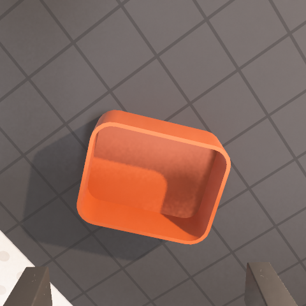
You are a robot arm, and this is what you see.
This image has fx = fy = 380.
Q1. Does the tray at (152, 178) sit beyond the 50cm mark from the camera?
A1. no

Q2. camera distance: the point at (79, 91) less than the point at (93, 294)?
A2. yes

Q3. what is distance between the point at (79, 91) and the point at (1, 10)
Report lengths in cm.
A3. Estimated: 7.6cm.

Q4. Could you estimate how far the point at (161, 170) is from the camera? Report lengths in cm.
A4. I'd estimate 29.9cm.

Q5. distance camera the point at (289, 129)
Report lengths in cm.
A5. Maybe 29.4cm.

